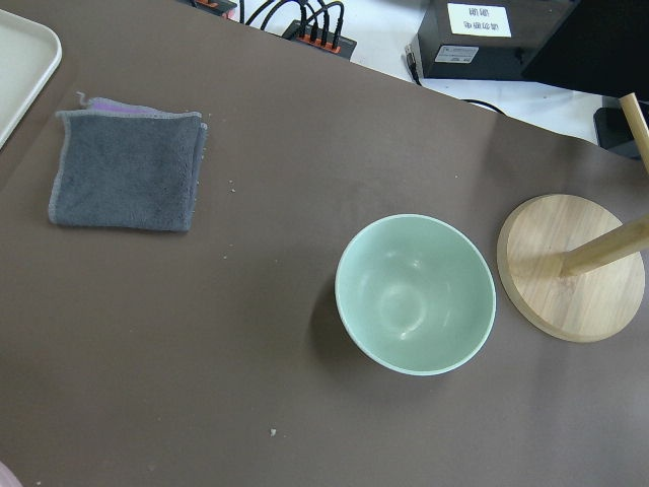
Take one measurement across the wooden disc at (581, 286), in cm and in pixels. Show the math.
Real span: about 14.8 cm
Opposite edges: (529, 201), (611, 335)
Span in the image = sqrt((611 - 529)^2 + (335 - 201)^2) = 157 px
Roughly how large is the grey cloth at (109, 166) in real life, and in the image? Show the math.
Real span: about 12.4 cm
Opposite edges: (60, 164), (198, 172)
Span in the image = sqrt((198 - 60)^2 + (172 - 164)^2) = 138 px
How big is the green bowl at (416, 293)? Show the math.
Real span: about 13.2 cm
Opposite edges: (415, 215), (415, 374)
Span in the image = 374 - 215 = 159 px
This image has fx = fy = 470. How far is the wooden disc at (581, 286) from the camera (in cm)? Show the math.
Distance from the camera = focal length * real span / span in the image = 470 * 14.8 / 157 = 44.3 cm
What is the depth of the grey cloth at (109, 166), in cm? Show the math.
Distance from the camera = focal length * real span / span in the image = 470 * 12.4 / 138 = 42.2 cm
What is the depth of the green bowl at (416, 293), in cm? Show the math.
Distance from the camera = focal length * real span / span in the image = 470 * 13.2 / 159 = 39.0 cm
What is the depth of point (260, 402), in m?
0.394
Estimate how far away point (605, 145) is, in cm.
64.2
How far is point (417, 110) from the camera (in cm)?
50.9
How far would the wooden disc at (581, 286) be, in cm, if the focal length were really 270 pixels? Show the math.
Distance from the camera = focal length * real span / span in the image = 270 * 14.8 / 157 = 25.5 cm
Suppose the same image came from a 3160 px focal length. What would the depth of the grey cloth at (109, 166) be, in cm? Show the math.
Distance from the camera = focal length * real span / span in the image = 3160 * 12.4 / 138 = 283.9 cm
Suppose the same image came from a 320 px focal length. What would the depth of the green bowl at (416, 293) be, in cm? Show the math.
Distance from the camera = focal length * real span / span in the image = 320 * 13.2 / 159 = 26.6 cm
